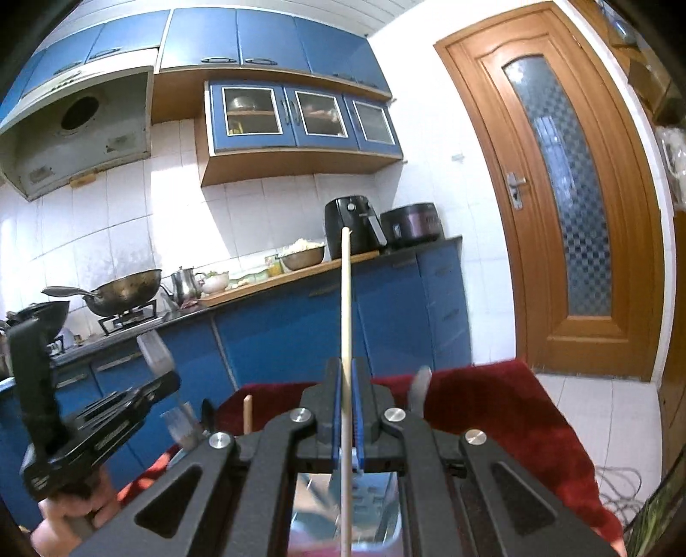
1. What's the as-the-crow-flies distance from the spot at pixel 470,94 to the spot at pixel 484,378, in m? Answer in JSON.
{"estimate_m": 1.382}
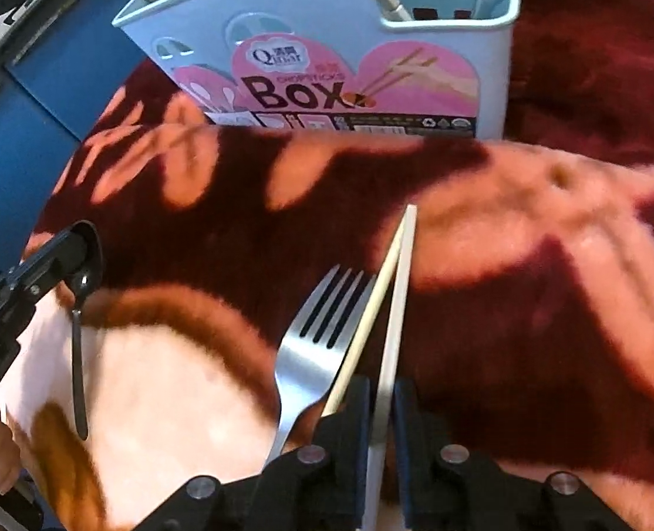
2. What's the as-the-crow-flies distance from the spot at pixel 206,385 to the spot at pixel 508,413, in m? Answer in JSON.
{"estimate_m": 0.120}
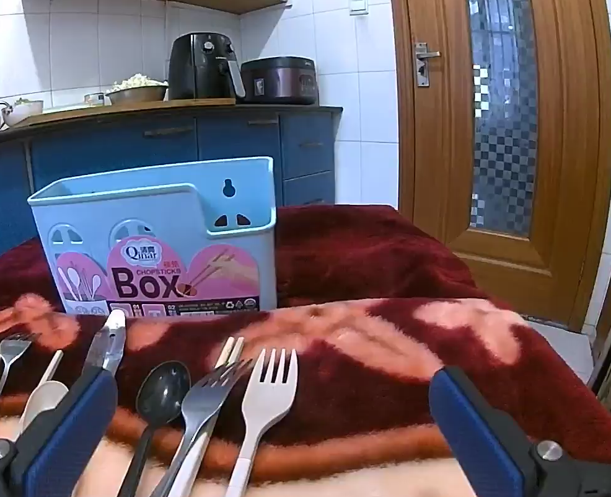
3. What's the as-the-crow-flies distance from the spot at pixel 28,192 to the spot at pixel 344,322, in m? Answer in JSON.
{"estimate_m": 0.694}
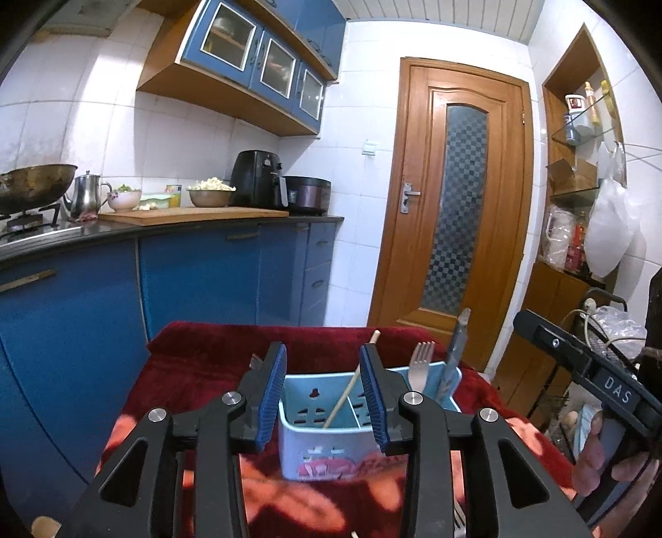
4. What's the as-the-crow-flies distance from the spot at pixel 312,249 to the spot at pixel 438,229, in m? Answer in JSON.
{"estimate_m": 0.731}
